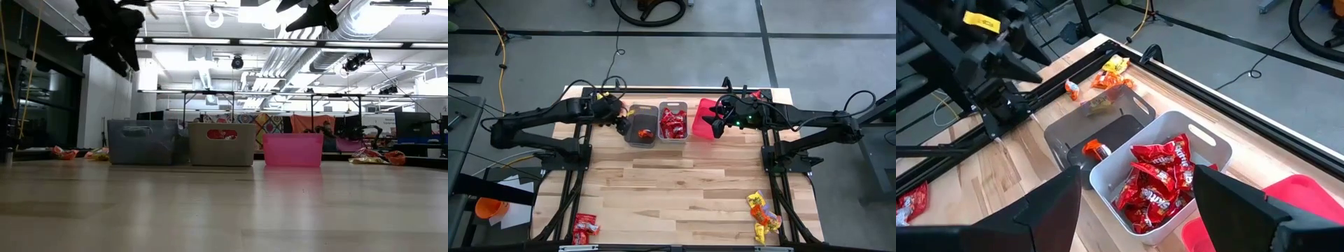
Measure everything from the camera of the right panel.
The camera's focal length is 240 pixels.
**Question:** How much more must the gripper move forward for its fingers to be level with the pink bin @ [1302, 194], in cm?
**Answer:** 17.4 cm

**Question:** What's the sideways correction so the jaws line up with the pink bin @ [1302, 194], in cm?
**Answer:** 23.5 cm to the right

